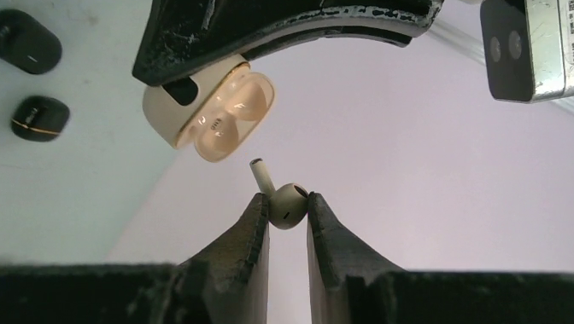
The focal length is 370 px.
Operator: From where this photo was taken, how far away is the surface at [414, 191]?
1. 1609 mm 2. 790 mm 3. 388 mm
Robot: 2
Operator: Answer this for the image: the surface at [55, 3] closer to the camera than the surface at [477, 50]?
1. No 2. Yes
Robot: 2
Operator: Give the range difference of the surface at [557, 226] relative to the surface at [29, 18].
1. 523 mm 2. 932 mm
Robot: 1
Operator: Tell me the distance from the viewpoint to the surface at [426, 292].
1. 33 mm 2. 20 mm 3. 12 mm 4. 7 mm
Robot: 1
